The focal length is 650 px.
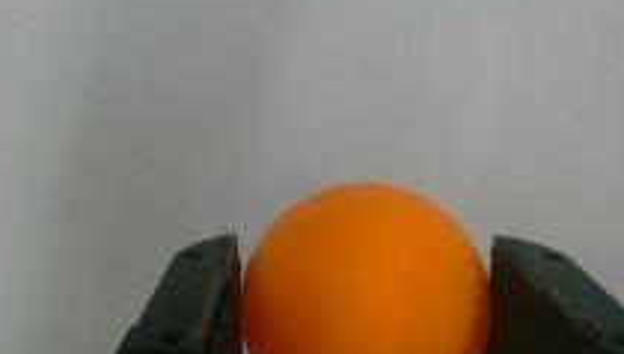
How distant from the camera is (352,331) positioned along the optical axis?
82mm

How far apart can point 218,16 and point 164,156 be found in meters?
0.046

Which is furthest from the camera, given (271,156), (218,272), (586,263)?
(271,156)

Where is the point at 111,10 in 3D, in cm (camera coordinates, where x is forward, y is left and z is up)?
(21.0, 6.3, 5.2)

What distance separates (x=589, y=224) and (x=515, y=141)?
0.100 feet

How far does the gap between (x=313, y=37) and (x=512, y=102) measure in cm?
6.1

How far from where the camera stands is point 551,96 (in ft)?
0.595

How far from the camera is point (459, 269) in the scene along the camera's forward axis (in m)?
0.088

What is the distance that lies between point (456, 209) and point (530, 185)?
0.069ft

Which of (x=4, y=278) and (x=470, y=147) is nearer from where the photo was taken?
(x=470, y=147)

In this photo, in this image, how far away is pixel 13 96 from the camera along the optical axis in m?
0.214

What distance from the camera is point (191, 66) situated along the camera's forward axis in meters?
0.203

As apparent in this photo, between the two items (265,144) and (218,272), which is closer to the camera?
(218,272)

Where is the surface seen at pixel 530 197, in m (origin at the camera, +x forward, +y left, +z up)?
(0.179, -0.060, -0.006)

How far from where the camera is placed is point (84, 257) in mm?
203

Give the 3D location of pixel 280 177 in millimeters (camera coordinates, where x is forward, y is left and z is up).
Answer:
(193, 9, 0)

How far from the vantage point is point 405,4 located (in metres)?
0.192

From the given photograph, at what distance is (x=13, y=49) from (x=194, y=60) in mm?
63

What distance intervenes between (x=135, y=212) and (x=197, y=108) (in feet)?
0.124

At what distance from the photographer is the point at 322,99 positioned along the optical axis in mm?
194

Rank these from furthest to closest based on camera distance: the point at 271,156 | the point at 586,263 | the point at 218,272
the point at 271,156, the point at 586,263, the point at 218,272

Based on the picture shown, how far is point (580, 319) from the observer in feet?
0.232
